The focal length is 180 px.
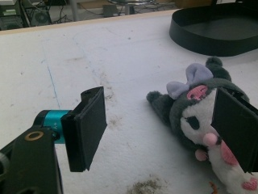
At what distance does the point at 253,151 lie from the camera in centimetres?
6.8

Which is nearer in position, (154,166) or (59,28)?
(154,166)

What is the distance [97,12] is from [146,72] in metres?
2.23

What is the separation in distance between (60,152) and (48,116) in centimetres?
9.0

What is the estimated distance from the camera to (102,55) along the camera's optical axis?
0.927 ft

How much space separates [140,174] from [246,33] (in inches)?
15.19

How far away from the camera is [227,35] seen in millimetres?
349

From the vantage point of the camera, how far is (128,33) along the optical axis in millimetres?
344

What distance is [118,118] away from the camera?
190 mm

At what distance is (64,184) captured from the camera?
0.466 ft

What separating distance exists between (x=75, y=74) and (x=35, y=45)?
114mm

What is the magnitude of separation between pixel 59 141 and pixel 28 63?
8.97 inches

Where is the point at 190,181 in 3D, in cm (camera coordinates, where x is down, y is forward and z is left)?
(7.0, 14.0, -5.1)

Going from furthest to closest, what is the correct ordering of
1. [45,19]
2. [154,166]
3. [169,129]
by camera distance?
1. [45,19]
2. [169,129]
3. [154,166]

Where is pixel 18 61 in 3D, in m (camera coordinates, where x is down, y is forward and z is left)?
(-0.051, 0.268, 0.160)

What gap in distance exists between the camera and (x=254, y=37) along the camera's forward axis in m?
0.28

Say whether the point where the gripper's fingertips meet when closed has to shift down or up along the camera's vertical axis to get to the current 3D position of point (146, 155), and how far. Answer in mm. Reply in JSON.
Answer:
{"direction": "down", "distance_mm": 45}

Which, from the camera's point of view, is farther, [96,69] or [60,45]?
[60,45]

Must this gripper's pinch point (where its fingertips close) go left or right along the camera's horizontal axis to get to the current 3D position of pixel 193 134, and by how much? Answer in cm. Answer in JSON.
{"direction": "right", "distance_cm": 3.3}

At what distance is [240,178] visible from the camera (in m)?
0.10

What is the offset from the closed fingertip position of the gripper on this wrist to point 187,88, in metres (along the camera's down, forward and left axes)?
(-0.015, 0.048, -0.035)

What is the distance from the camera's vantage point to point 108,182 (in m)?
0.14

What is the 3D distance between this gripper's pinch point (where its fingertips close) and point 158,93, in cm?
8.5

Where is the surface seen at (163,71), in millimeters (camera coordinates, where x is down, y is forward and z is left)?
(-37, 252, -50)

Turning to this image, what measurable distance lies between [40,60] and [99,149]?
18.0cm

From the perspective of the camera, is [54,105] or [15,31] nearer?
[54,105]

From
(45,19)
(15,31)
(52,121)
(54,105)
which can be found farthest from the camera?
(45,19)
